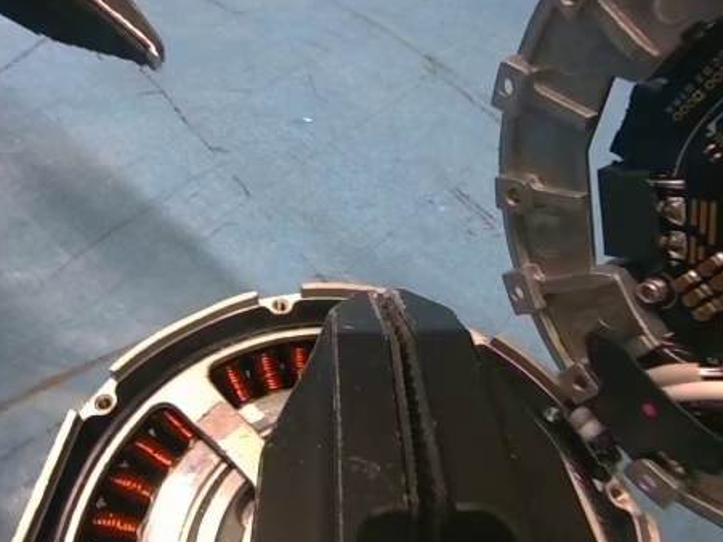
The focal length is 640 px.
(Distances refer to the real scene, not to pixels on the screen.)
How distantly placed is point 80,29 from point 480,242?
11.3 centimetres

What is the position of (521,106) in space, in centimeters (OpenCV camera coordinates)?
(2.4, -2.5, 9.7)

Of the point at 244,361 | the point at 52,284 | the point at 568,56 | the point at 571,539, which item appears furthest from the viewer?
the point at 52,284

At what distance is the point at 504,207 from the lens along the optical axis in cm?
10.7

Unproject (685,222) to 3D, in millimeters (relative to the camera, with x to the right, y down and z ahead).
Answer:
(44, -7, 90)

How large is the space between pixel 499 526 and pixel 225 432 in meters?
0.055

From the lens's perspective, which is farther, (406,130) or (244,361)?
(406,130)

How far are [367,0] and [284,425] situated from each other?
0.718ft

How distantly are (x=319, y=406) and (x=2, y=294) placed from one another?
11.2cm

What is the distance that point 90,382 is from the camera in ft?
0.450

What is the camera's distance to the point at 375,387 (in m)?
0.072

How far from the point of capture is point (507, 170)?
0.344ft

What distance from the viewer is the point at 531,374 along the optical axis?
0.359 ft

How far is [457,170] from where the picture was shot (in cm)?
19.6

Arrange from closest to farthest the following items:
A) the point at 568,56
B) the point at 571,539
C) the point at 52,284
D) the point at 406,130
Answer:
the point at 571,539, the point at 568,56, the point at 52,284, the point at 406,130

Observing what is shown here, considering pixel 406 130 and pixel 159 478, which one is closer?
pixel 159 478

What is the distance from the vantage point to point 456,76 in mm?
227

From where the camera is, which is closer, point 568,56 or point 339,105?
point 568,56

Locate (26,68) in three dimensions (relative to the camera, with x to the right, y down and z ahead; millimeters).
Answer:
(-112, -68, 200)

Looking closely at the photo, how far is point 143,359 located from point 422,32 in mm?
184

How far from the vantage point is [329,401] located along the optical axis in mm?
71

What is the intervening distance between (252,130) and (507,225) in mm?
111

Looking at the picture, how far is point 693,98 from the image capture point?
0.082 m
